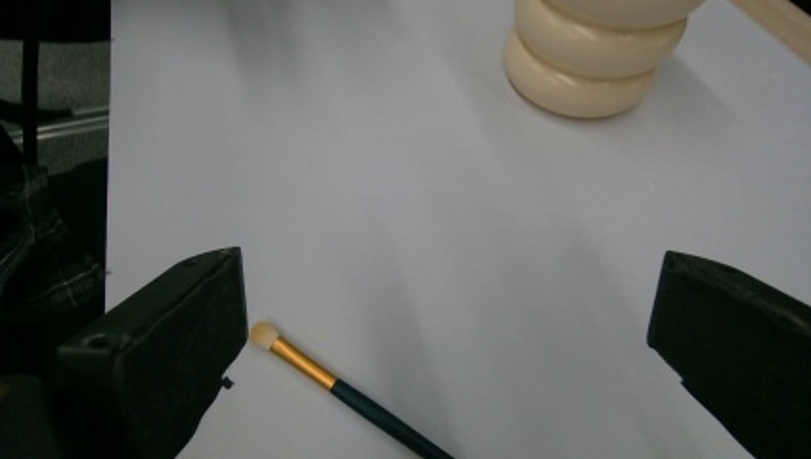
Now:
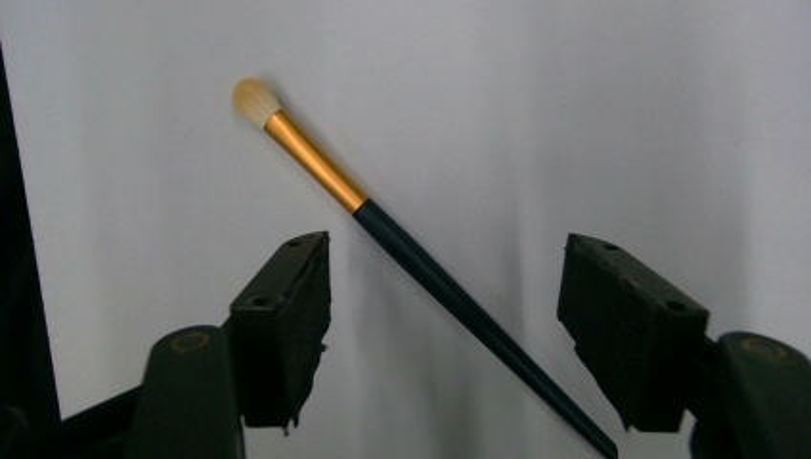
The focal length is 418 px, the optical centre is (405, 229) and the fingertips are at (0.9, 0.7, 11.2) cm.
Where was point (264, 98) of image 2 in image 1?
[269, 331]
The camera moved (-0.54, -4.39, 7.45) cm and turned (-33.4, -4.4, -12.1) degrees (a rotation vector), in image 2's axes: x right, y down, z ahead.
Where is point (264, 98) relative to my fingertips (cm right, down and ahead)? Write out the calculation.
Match in image 1: (269, 331)
Lens distortion: small
Corrected for the turn = (269, 331) rotated by (33.4, 4.4, 12.1) degrees = (307, 52)
Shift in y = 52 - 98 = -46 px
Pixels from centre = 52 - 229 = -177 px
Depth = (focal length * move down - pixels from centre * move ahead) / shift = (418 * (-4.39) - (-177) * 7.45) / (-46) = (-1835.02 - (-1318.65)) / (-46) = -516.37 / (-46) = 11.2 cm
Right of the camera = (x - centre x) * depth / focal length = (264 - 405) * 11.2 / 418 = -3.8 cm
Down from the camera = (y - centre y) * depth / focal length = (98 - 229) * 11.2 / 418 = -3.5 cm
From the fingertips = (right, down, depth) - fingertips = (-3.8, -3.5, 11.2) - (0.9, 0.7, 11.2) = (-4.7, -4.2, 0.0) cm
Between the fingers? no
